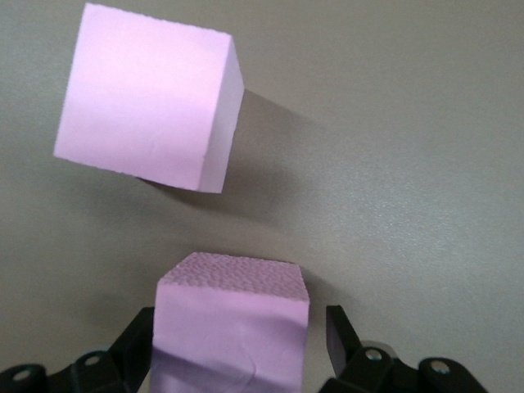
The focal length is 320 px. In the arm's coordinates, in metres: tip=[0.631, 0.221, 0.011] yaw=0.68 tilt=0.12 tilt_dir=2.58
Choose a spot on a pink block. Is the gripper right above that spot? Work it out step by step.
Pink block: pixel (155, 88)
Spot straight below the gripper: (242, 313)
Error right in the image ≈ -0.028 m
Error up in the image ≈ 0.102 m
Image right, in the arm's axes = (cos(yaw), sin(yaw)) = (cos(0.68), sin(0.68)) = (0.778, 0.629)
Image up, in the arm's axes = (-sin(yaw), cos(yaw)) = (-0.629, 0.778)
Move = error right × image right + error up × image up = -0.028 × (0.778, 0.629) + 0.102 × (-0.629, 0.778) = (-0.086, 0.062) m
Goal = tip + move = (0.631, 0.221) + (-0.086, 0.062) = (0.545, 0.283) m
Distance to move = √((-0.086)² + 0.062²) = 0.106 m
Lined up (within 0.02 m)? 0.106 ≥ 0.02, so no
